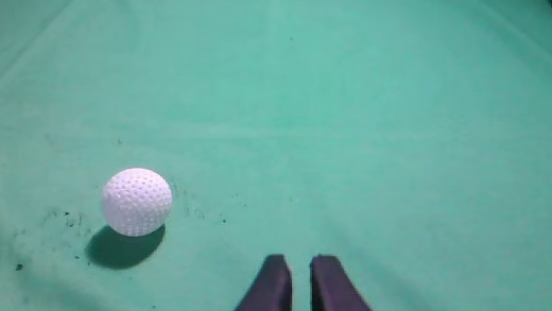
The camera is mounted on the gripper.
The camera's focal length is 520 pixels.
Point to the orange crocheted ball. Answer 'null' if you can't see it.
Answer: null
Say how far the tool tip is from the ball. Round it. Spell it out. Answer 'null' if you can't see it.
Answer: Twenty centimetres.
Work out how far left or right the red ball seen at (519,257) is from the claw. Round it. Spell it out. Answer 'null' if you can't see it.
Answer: null
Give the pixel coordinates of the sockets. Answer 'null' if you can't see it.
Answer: null
